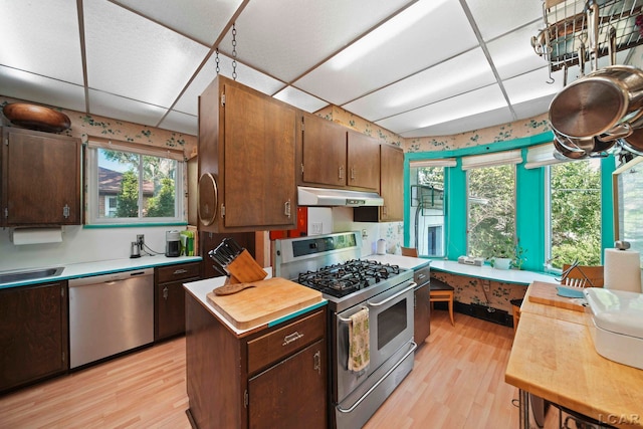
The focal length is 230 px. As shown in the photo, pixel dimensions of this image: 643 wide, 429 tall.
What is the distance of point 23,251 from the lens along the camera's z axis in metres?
2.29

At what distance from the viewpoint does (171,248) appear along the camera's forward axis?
112 inches

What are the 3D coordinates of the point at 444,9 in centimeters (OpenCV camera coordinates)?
(69, -115, 131)

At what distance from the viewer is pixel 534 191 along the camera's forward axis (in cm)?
289

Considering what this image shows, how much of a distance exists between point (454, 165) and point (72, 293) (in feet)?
15.3

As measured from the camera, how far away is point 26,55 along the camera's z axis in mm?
1609

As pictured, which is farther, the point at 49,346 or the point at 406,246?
the point at 406,246

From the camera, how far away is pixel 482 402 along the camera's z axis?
1.79 metres

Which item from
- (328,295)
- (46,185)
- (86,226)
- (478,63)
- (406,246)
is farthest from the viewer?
(406,246)

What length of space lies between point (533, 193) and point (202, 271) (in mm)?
4209

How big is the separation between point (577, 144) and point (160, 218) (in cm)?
412

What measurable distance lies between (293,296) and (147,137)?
3029 mm

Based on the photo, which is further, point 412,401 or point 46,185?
point 46,185

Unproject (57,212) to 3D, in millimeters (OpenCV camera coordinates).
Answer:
(-2540, -19, 2240)

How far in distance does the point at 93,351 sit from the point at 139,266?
2.68ft

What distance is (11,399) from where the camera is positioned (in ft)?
6.02

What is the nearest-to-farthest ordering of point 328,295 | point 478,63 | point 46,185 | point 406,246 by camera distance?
point 328,295 < point 478,63 < point 46,185 < point 406,246

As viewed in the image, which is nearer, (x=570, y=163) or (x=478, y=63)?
(x=478, y=63)

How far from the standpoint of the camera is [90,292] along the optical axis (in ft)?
7.11

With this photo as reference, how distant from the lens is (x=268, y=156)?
5.16 ft

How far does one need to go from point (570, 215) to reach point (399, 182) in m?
1.96

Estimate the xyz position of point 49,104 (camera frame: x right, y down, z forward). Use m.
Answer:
(-2.76, -1.11, 2.36)

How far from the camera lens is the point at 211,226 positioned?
57.6 inches
